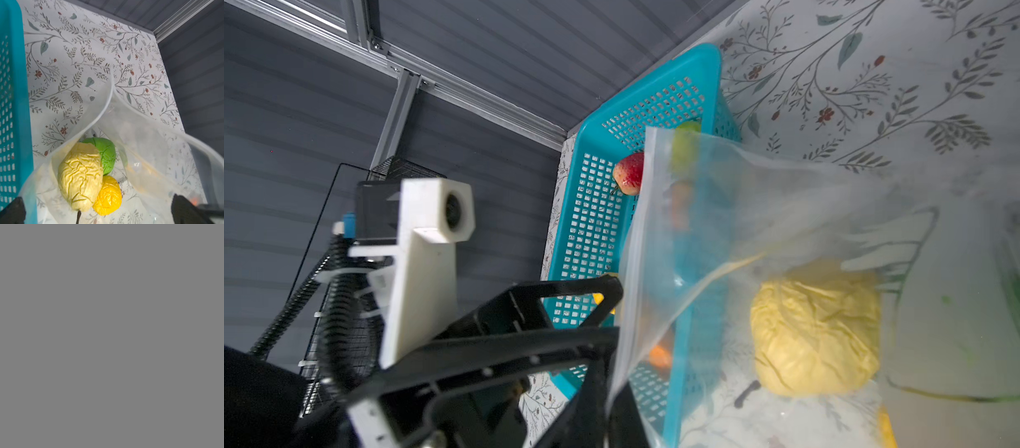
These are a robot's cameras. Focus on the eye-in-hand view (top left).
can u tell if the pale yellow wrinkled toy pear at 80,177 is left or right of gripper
Left.
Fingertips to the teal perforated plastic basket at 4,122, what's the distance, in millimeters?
156 millimeters.
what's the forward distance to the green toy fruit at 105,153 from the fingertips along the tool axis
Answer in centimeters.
14.2 centimeters.
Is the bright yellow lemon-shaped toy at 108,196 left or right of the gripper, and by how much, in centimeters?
Right by 1.7 centimeters.
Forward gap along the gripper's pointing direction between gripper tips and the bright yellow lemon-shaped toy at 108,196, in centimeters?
10.2 centimeters.
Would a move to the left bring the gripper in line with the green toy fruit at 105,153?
No.
